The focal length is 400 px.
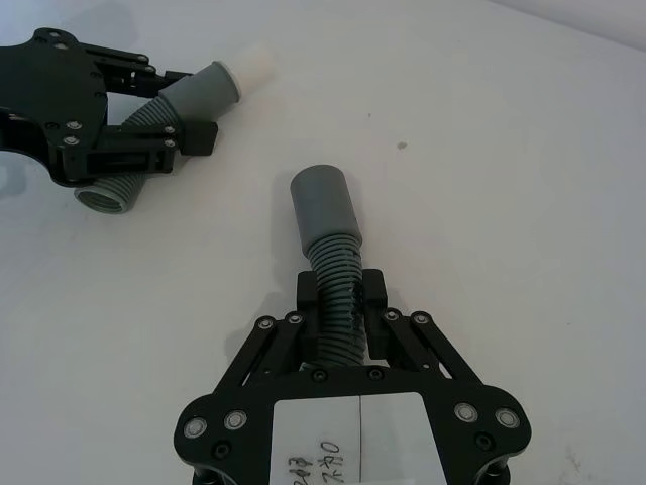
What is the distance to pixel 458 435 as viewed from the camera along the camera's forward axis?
0.097 m

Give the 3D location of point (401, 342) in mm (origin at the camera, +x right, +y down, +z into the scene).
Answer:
(28, 35, 139)

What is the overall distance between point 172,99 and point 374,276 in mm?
118

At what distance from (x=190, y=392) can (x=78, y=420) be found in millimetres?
47

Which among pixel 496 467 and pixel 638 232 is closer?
pixel 496 467

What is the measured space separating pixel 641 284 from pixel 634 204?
3.7cm

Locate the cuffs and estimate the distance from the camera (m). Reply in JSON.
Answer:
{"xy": [319, 201], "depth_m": 0.176}

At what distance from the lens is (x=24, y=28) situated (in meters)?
0.238

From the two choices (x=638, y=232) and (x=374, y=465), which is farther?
(x=638, y=232)

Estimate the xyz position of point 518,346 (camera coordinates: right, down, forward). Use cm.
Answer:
(7.8, 4.1, 15.5)

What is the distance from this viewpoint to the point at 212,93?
0.608ft

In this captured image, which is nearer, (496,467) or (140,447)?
(496,467)

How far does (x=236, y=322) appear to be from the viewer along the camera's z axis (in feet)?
0.545

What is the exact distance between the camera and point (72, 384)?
0.535ft

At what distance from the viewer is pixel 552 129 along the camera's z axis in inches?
7.50

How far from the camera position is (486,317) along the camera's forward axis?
16.0 cm

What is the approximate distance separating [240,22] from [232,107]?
2.44 inches

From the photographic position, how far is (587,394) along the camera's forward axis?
0.483 ft
